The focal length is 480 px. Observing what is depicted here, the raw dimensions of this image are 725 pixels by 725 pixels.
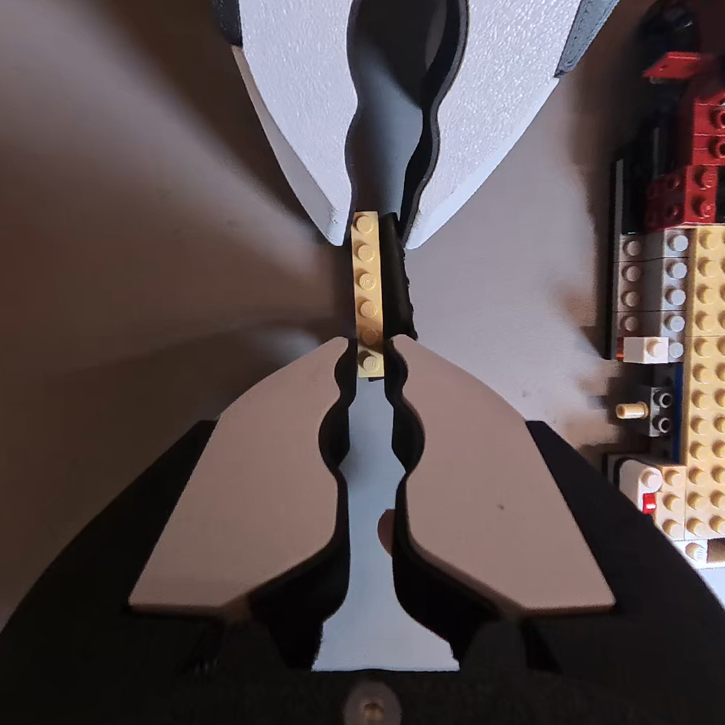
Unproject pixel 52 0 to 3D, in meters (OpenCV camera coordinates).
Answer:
(-0.086, -0.101, 0.139)

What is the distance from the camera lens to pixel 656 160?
14.5 cm

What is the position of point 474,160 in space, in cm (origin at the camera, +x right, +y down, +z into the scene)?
(2.7, -4.8, 11.6)

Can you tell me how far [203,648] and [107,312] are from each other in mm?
115

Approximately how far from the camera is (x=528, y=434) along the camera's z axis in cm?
9.1

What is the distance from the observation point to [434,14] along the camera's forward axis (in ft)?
0.491

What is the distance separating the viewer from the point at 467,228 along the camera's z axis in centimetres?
15.6

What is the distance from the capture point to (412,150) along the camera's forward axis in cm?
15.2

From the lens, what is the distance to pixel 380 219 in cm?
14.3

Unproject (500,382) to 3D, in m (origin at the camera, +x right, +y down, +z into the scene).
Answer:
(0.046, 0.006, 0.160)

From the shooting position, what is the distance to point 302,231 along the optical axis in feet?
0.493

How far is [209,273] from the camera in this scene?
14.9 centimetres

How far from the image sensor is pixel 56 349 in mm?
145
